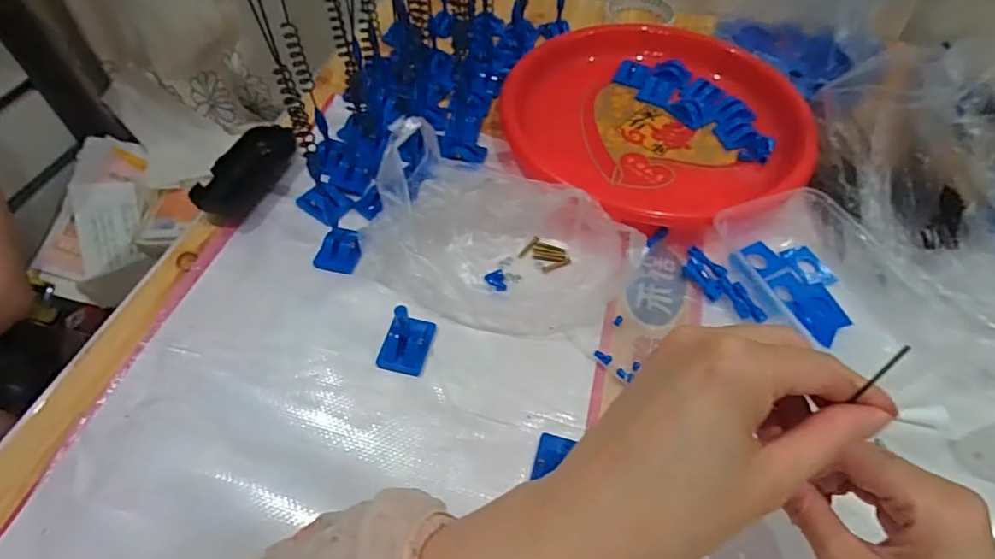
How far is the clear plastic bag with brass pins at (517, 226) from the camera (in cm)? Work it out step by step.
Endpoints: (378, 166), (632, 280)
Actual size ≈ 21.5 cm
Apparent size = √((632 - 378)² + (280 - 166)²) = 278 px
Focal length ≈ 520 px
Distance = focal length × actual size / apparent size = 520 × 21.5 / 278 = 40.2 cm
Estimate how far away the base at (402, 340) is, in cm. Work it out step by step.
Endpoints: (406, 306), (383, 369)
Actual size ≈ 4.9 cm
Apparent size = √((406 - 383)² + (369 - 306)²) = 67 px
Distance = focal length × actual size / apparent size = 520 × 4.9 / 67 = 38.0 cm
